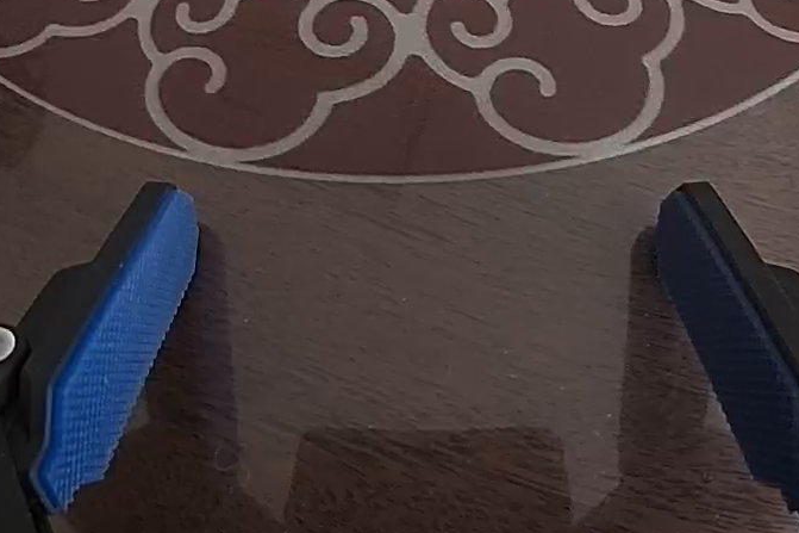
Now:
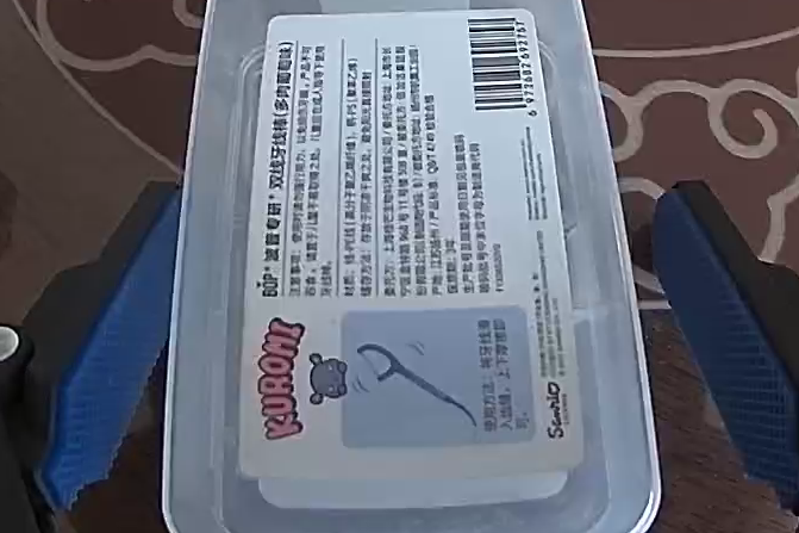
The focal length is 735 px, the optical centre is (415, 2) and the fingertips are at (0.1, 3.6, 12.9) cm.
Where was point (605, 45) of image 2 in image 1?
out of view
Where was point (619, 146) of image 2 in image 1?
[491, 33]
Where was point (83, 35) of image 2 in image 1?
out of view
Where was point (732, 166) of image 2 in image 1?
[602, 34]
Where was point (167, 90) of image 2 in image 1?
[73, 60]
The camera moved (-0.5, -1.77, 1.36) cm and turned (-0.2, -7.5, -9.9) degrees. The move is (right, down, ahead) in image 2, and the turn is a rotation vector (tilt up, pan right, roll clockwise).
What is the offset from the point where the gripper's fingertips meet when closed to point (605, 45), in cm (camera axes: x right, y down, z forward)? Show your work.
In image 1: out of view, so can't triangulate
Estimated depth ≈ 15.1 cm
Right of the camera = (x - centre x) * depth / focal length = (605 - 415) * 15.1 / 735 = 3.9 cm
Down from the camera = (y - centre y) * depth / focal length = (45 - 2) * 15.1 / 735 = 0.9 cm
Offset = (right, down, depth) - fingertips = (3.9, 0.9, 15.1) - (0.1, 3.6, 12.9) = (3.8, -2.7, 2.2) cm
Would the fingertips close on that exact spot? no
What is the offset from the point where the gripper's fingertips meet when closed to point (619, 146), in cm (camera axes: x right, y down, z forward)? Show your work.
In image 1: (491, 33)
Lens distortion: small
Corrected for the turn = (491, 33) rotated by (0.2, 7.5, 9.9) degrees = (583, 52)
Parallax in y = 52 - 146 = -94 px
Pixels from centre = 52 - 2 = 50 px
Depth = (focal length * move down - pixels from centre * move ahead) / parallax = (735 * (-1.77) - 50 * 1.36) / (-94) = (-1300.95 - 68) / (-94) = -1368.95 / (-94) = 14.6 cm
Right of the camera ≈ 4.2 cm
Down from the camera ≈ 3.0 cm
Offset = (right, down, depth) - fingertips = (4.2, 3.0, 14.6) - (0.1, 3.6, 12.9) = (4.1, -0.6, 1.7) cm
Would the fingertips close on that exact spot? no
